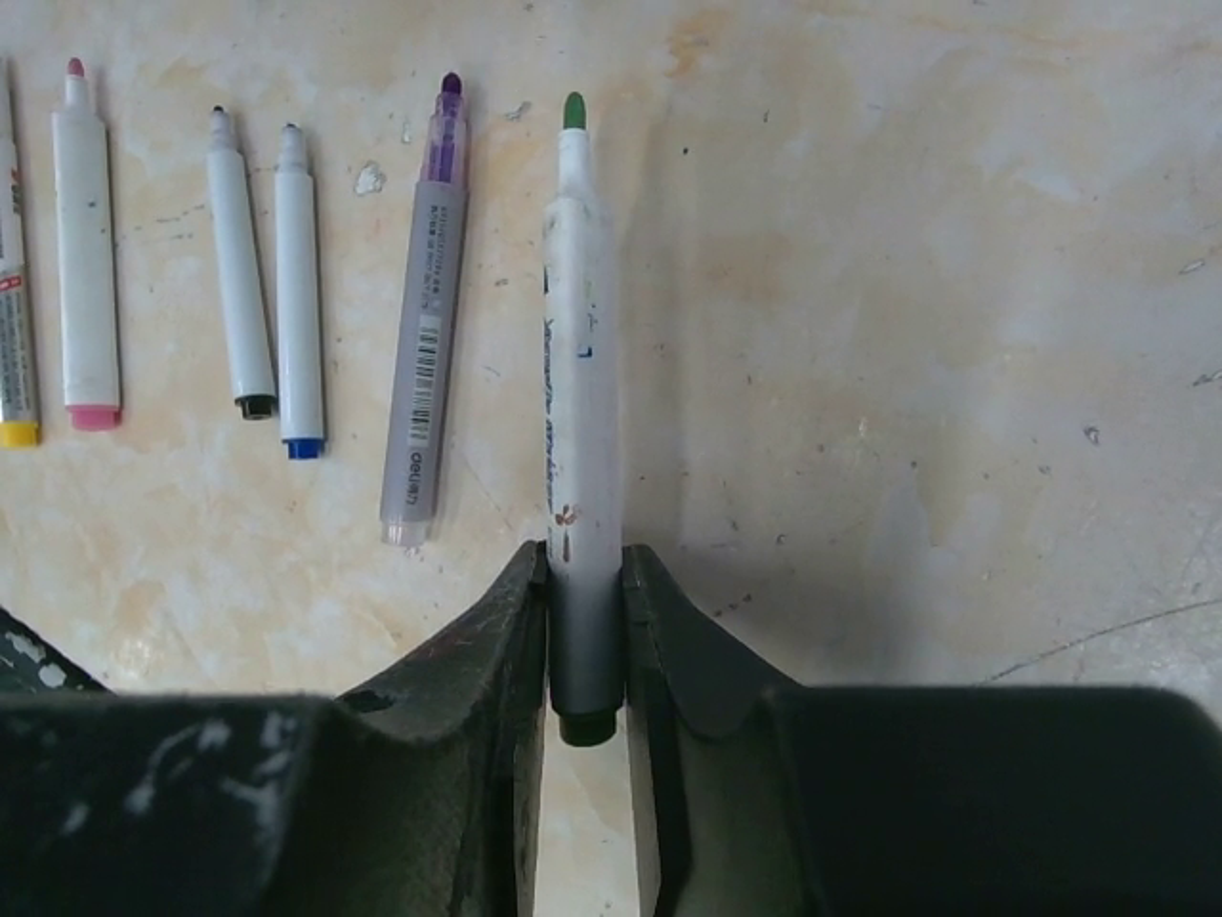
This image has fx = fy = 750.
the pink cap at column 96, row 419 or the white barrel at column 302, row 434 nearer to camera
the white barrel

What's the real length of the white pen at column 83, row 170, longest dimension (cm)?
11.1 centimetres

